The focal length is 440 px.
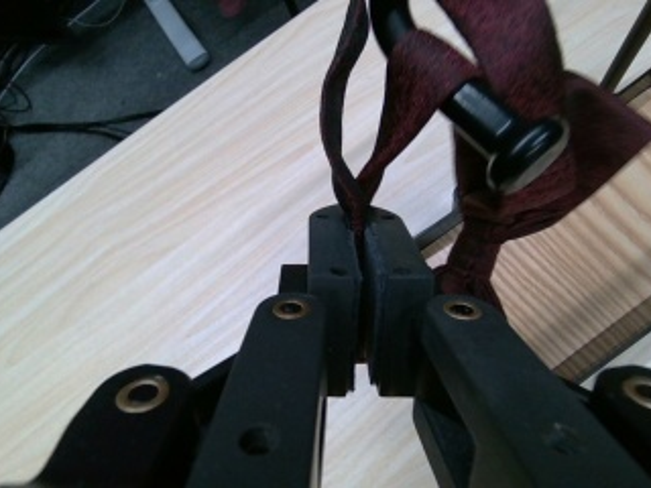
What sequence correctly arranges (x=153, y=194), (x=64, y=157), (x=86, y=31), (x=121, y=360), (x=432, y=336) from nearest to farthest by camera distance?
(x=432, y=336)
(x=121, y=360)
(x=153, y=194)
(x=64, y=157)
(x=86, y=31)

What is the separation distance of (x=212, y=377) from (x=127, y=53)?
1.555 meters

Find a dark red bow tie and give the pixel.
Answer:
(511, 78)

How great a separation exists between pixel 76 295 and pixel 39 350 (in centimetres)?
4.3

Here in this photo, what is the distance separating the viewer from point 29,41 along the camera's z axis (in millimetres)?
1437

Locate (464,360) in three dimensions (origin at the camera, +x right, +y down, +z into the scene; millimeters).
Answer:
(20, 17, 64)

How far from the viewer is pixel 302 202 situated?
11.52 inches

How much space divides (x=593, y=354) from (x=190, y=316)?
0.226 metres

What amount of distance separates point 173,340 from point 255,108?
0.178 m

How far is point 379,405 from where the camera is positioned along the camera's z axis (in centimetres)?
23.3

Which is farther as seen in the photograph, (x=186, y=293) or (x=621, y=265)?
(x=186, y=293)

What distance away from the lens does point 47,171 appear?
1.258 metres

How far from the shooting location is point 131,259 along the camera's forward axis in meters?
0.308

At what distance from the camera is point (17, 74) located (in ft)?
4.741

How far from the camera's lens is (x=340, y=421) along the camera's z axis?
23.5 centimetres

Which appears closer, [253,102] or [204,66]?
[253,102]

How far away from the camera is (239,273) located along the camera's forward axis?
11.17 inches

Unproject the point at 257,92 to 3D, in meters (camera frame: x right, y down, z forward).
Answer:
(-0.053, -0.117, 0.339)
